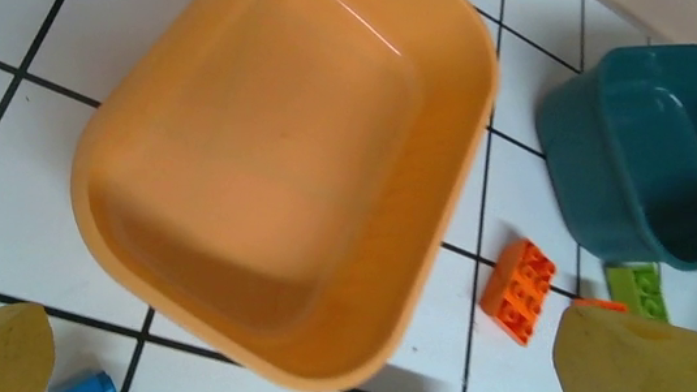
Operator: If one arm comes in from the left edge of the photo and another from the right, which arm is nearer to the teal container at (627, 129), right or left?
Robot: right
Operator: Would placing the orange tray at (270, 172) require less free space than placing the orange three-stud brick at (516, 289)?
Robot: no
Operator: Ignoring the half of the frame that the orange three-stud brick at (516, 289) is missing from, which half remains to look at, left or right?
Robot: right
